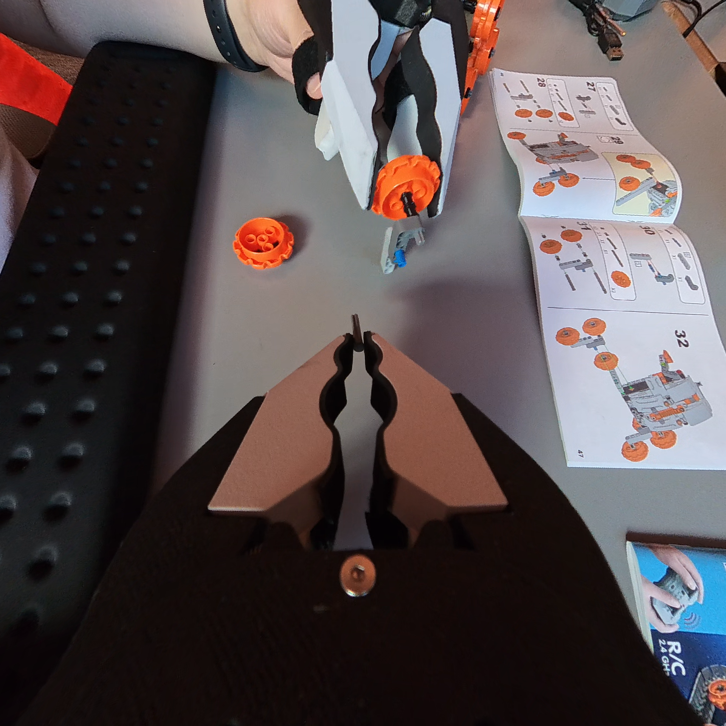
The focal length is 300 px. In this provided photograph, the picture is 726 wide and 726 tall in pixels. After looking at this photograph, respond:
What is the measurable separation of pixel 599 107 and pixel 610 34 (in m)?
0.111

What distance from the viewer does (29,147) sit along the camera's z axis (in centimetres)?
35.4

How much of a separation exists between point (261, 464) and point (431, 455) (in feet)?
0.137

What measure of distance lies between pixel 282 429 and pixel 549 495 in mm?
66

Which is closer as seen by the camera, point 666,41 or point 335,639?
point 335,639

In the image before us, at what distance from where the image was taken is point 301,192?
23.7 centimetres

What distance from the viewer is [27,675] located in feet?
0.387

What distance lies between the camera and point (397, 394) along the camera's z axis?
0.096 metres

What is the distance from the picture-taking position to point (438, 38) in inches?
6.62

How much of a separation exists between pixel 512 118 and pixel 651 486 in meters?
0.311

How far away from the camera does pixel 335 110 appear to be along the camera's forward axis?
152 mm

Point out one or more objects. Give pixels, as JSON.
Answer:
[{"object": "thin dark axle rod", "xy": [356, 328]}]

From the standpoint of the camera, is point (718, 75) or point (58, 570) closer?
point (58, 570)

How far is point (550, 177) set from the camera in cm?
23.5

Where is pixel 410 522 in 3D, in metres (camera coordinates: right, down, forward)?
(0.011, 0.038, 0.072)

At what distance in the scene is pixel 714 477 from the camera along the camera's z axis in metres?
0.178

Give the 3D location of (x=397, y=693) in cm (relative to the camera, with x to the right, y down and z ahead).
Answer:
(0.4, 4.2, 3.9)

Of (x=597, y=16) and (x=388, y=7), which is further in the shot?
(x=597, y=16)
